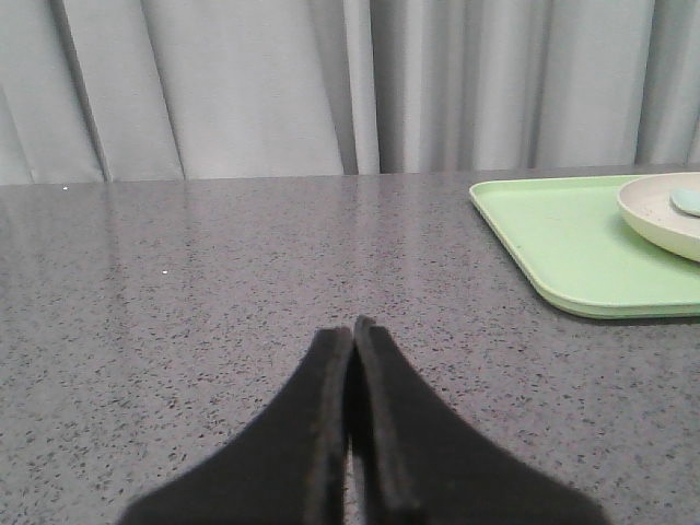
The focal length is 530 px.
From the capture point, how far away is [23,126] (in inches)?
24.29

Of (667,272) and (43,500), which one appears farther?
(667,272)

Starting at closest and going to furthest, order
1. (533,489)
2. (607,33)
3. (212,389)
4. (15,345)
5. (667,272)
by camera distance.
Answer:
(533,489) → (212,389) → (15,345) → (667,272) → (607,33)

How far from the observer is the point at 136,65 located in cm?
59.6

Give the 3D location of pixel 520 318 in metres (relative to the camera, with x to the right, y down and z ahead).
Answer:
(0.099, 0.047, 0.316)

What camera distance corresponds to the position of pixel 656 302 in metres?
0.298

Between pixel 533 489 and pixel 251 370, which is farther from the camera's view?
pixel 251 370

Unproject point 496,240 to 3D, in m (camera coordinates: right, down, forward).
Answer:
(0.117, 0.001, 0.433)

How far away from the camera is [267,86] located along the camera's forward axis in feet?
2.011

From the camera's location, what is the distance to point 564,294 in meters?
0.310

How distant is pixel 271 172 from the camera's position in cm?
65.2

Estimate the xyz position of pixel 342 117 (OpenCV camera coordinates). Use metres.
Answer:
(-0.010, -0.143, 0.638)

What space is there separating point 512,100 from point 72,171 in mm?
526

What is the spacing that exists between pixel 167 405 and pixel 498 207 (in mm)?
352

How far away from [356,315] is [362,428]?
9.13 inches

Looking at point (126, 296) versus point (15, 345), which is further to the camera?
point (126, 296)

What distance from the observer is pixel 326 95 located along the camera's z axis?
621 millimetres

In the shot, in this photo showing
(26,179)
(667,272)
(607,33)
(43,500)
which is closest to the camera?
(43,500)

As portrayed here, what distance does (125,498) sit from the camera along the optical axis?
20.5 centimetres

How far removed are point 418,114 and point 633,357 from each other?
412 mm

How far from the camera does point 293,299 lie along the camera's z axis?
0.350 m

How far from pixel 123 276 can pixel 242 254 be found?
8.8cm

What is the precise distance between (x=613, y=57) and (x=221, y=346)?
21.42 inches
